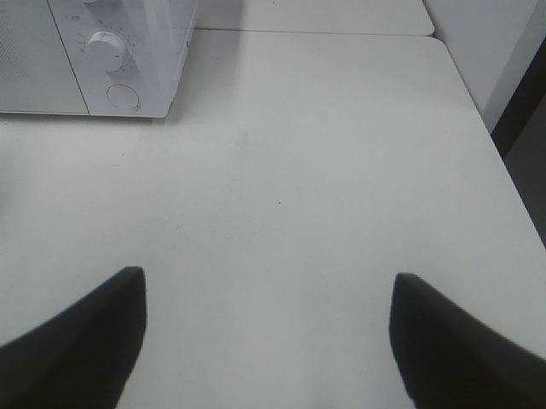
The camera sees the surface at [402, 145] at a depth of 505 mm.
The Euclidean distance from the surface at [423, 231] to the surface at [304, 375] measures 185 mm.
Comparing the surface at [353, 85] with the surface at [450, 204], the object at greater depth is the surface at [353, 85].
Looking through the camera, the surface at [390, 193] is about 454 mm away.
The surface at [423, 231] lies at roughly 422 mm from the camera.
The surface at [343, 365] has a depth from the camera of 335 mm.
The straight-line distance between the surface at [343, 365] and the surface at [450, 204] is 210 mm.
